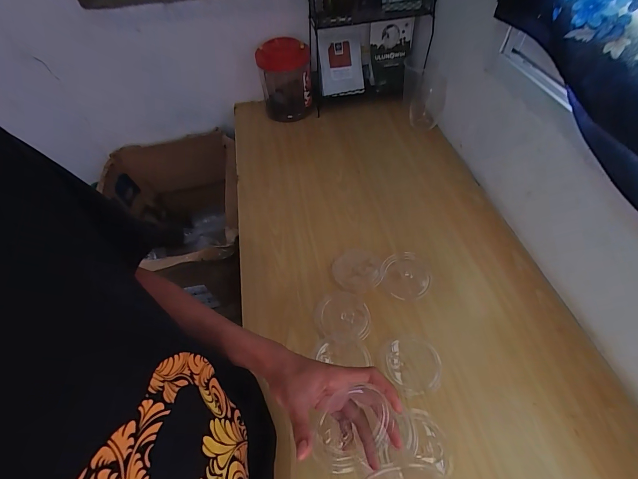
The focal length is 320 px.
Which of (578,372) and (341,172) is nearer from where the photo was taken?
(578,372)

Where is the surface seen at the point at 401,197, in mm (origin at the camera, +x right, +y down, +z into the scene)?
(189, -96, 722)

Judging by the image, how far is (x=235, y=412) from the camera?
0.374 m

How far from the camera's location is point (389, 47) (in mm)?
904

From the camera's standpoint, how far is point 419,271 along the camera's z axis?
588 mm

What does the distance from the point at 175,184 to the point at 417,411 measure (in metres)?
1.006

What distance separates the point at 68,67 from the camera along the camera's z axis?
780mm

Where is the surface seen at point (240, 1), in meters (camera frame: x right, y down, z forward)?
(-0.192, -0.581, 0.771)

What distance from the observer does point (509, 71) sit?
1.951 feet

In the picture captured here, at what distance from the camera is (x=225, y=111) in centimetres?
95.2

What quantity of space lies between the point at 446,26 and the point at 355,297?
674 mm

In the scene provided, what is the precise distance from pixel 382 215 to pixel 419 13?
20.91 inches

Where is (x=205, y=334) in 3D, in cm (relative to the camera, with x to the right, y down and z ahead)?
(-13.8, 11.6, 38.5)

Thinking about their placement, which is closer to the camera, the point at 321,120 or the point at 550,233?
the point at 550,233

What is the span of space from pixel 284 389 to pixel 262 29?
2.798 feet

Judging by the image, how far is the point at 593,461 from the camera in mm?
406

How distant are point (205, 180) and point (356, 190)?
2.007 ft

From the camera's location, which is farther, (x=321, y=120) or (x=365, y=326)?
(x=321, y=120)

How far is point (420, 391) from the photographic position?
1.532ft

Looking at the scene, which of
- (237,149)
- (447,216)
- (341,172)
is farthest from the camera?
(237,149)

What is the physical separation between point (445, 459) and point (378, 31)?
92.5 cm

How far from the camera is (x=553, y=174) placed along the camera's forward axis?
1.695ft

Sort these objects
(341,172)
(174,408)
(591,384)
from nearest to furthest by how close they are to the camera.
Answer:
(174,408), (591,384), (341,172)
